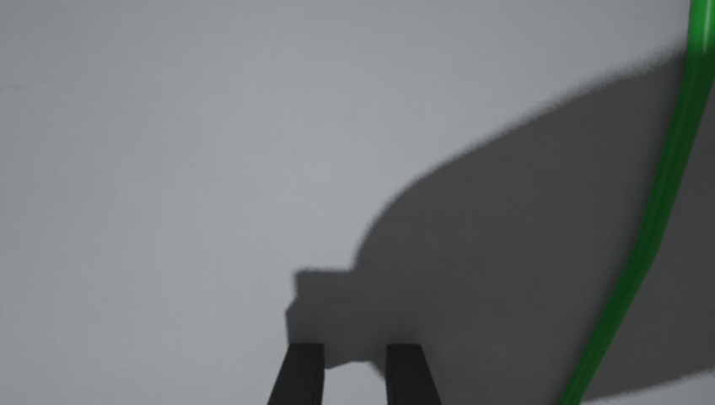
Operator: What's the distance from my viewpoint to the spot at pixel 228,322?
Robot: 9.3 cm
Operator: Compute the depth of the spot at pixel 101,153 in camera coordinates.
Robot: 7.6 cm
Operator: how far away is the spot at pixel 615,308 from the camera in this shot
Robot: 8.3 cm
Operator: From the camera, how far is the spot at pixel 282,227?
Robot: 8.2 cm
